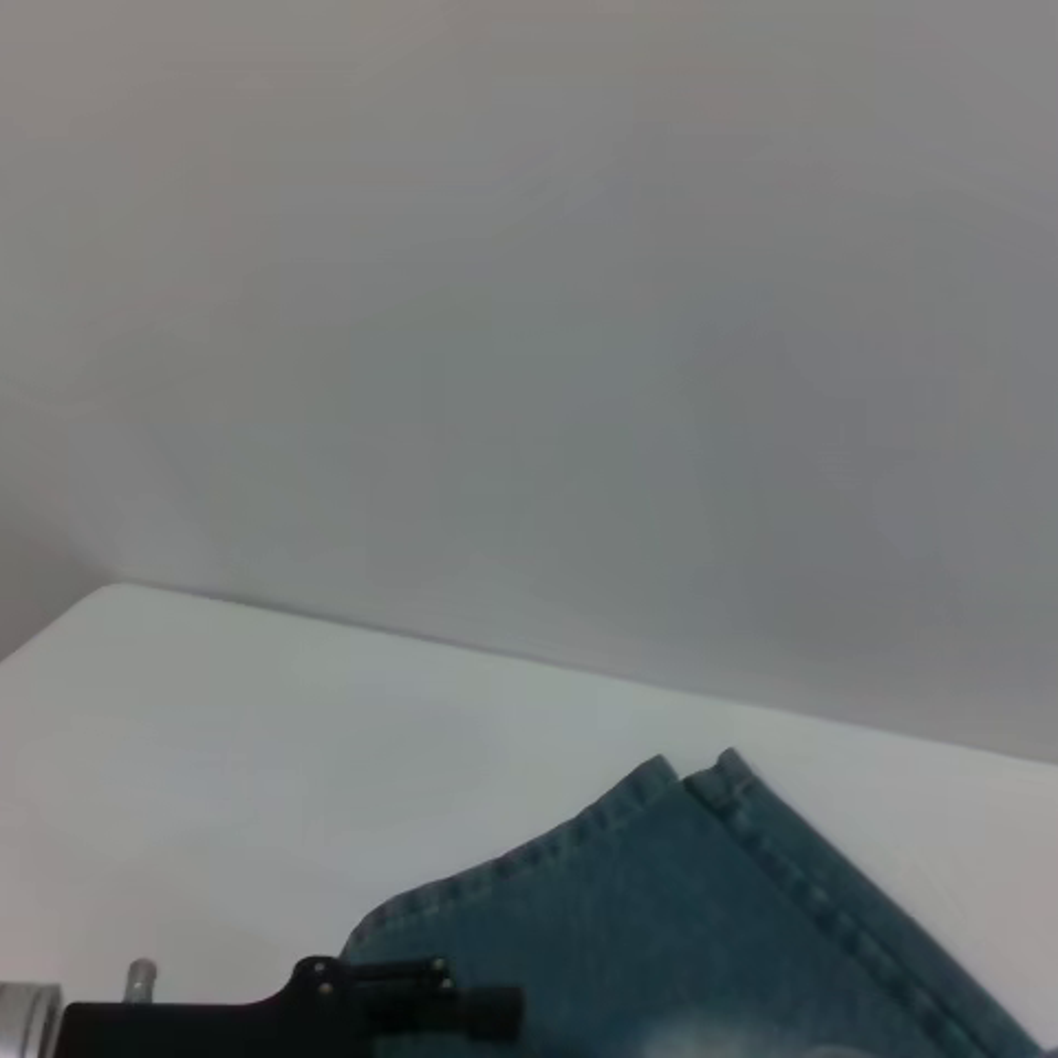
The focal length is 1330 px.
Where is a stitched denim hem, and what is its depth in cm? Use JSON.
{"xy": [827, 887], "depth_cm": 51.4}
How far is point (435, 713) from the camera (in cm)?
72.3
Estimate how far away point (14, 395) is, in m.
0.87
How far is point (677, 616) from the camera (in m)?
0.62
